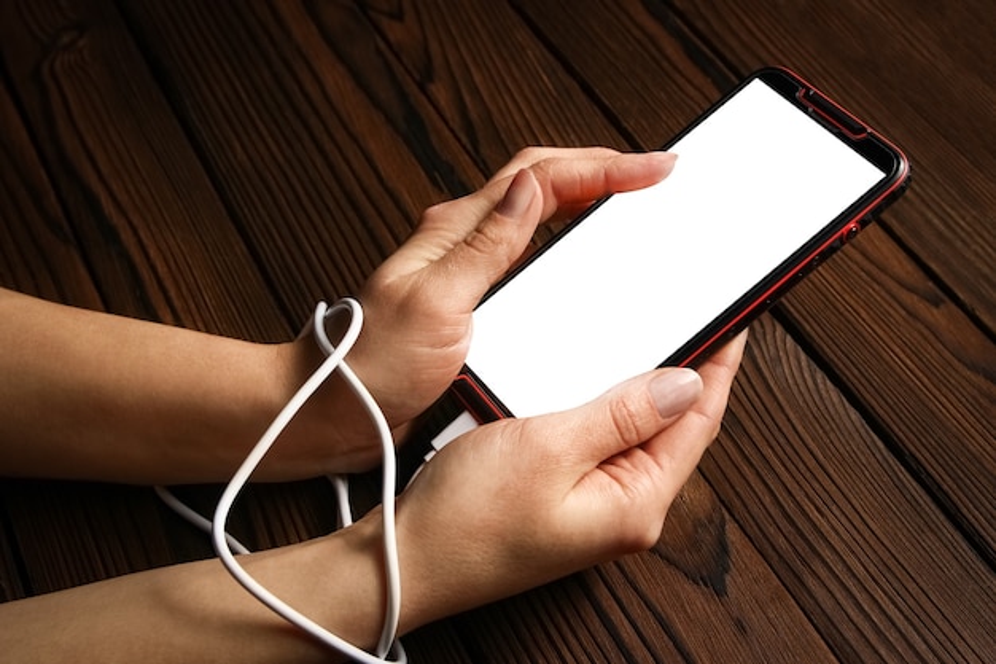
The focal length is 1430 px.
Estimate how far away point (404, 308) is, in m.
0.392
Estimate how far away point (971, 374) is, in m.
0.433
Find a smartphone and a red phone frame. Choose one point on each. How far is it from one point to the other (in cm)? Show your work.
Smartphone: at (683, 250), depth ≈ 42.4 cm
Red phone frame: at (780, 281), depth ≈ 41.4 cm
Offset in the image plane ≈ 2.8 cm
Depth offset = 42.4 - 41.4 = 1.0 cm
Straight-line distance = sqrt(offset in the image plane^2 + depth offset^2) = sqrt(2.8^2 + 1.0^2) = 3.0 cm
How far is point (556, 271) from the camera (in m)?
0.429
